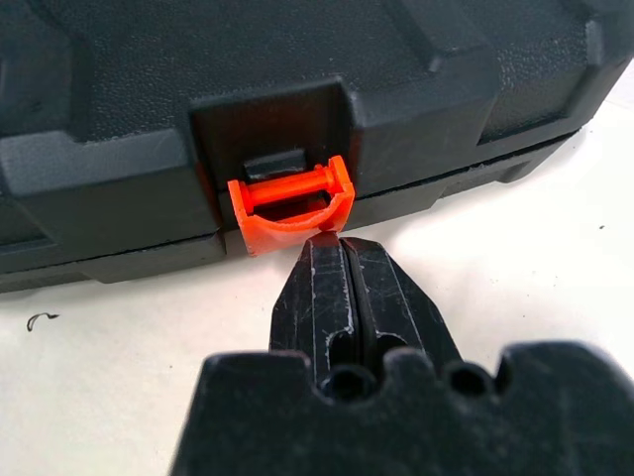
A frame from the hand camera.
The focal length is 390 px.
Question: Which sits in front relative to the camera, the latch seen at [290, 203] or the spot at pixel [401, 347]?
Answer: the spot at pixel [401, 347]

